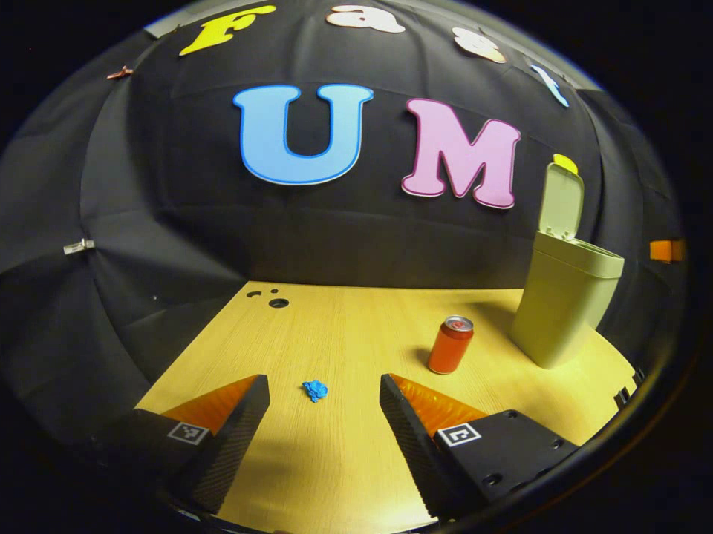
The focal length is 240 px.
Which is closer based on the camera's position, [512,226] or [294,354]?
[294,354]

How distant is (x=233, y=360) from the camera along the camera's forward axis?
35.3 centimetres

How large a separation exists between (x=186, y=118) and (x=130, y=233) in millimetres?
394

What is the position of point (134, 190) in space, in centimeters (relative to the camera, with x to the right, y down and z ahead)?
(-59.9, -25.8, 40.9)

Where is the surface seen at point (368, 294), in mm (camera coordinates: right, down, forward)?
(37, 89, 688)

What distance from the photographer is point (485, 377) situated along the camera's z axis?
35.4 cm

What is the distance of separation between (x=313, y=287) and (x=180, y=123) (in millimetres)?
682

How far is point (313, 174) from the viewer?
51.6 centimetres

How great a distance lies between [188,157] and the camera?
44.3 cm

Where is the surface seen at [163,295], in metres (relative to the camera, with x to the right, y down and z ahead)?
(-0.571, 0.093, 0.532)

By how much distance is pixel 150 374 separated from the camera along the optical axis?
450 millimetres

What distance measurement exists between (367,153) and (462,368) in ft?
1.85

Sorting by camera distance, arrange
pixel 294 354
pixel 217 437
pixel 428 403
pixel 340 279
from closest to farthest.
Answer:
pixel 217 437 → pixel 428 403 → pixel 294 354 → pixel 340 279

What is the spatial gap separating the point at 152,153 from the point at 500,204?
99.1 cm

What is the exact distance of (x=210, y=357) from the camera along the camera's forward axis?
0.34 m

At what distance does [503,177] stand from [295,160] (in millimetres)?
553

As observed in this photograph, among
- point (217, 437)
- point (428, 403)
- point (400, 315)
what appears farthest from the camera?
point (400, 315)

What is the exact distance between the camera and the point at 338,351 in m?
0.43

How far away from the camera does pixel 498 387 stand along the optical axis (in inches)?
12.76

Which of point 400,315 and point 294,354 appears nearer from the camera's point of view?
point 294,354

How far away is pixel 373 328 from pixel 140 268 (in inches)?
26.01

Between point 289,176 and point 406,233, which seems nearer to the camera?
point 289,176

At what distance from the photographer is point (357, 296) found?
0.67 m
